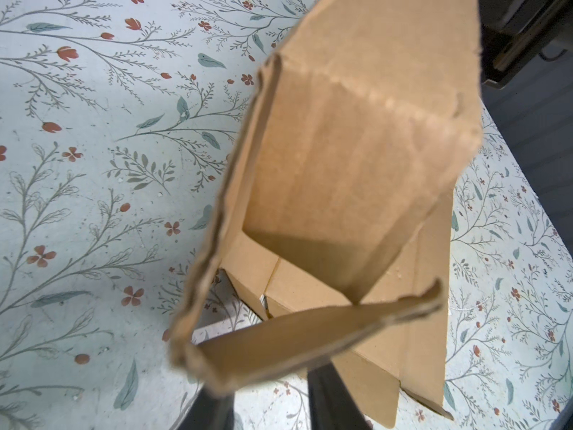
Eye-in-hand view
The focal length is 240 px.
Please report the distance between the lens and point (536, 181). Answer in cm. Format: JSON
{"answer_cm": 59.9}
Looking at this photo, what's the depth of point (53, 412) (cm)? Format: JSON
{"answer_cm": 13.1}
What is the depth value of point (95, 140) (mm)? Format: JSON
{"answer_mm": 190}
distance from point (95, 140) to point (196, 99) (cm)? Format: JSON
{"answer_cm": 10.2}
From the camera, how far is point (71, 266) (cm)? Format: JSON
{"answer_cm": 15.6}
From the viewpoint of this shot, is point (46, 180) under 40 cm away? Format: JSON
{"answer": true}
